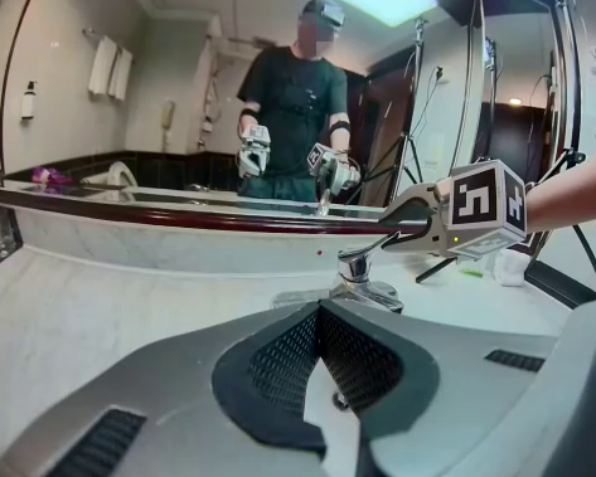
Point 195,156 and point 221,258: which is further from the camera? Point 195,156.
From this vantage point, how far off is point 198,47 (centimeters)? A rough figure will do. 103 cm.
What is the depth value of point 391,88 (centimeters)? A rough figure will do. 123 cm.
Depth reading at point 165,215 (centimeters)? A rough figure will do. 30 cm.
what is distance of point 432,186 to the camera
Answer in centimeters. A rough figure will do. 21 cm.
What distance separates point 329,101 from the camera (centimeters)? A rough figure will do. 77 cm.
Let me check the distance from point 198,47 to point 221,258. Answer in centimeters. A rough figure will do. 190 cm.
